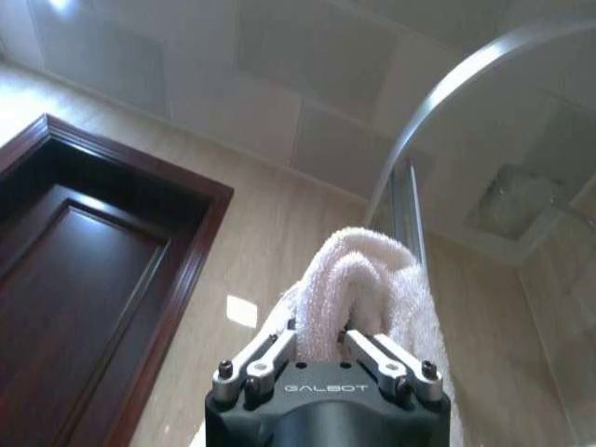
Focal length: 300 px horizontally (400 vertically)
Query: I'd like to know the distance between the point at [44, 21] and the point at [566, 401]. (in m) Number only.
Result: 2.403
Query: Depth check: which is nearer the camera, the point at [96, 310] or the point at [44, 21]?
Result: point at [96, 310]
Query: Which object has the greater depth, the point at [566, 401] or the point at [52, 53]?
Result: point at [52, 53]
